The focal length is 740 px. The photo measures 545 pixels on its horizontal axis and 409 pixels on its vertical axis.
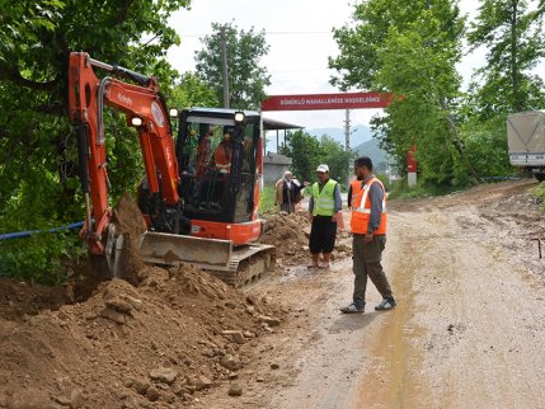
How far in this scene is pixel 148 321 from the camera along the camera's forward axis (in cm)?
687

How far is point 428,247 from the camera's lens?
48.3ft

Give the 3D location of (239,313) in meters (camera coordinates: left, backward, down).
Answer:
(0.37, -8.25, 1.22)

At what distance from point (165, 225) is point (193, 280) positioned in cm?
239

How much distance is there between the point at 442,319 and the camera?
26.8 feet

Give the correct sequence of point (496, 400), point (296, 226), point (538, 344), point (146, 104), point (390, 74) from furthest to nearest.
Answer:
1. point (390, 74)
2. point (296, 226)
3. point (146, 104)
4. point (538, 344)
5. point (496, 400)

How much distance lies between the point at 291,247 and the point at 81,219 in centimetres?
542

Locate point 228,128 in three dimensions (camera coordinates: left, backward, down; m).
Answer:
(0.66, -11.02, -1.13)

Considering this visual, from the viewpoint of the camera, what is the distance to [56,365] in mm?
5441

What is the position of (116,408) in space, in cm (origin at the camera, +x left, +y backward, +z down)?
(111, -520, 144)

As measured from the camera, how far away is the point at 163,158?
33.1 ft

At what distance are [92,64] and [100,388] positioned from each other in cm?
408

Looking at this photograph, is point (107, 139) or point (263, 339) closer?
point (263, 339)

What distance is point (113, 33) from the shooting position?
9588 millimetres

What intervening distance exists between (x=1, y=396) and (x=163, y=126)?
5708 millimetres

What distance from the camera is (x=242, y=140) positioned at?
10909mm

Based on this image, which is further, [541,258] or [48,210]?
[541,258]

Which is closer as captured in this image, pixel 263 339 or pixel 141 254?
pixel 263 339

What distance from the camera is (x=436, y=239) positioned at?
1603 centimetres

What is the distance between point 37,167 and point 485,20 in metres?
31.5

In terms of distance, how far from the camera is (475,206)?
2476cm

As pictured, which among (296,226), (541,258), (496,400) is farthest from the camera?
(296,226)

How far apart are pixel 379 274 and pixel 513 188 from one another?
20.9m
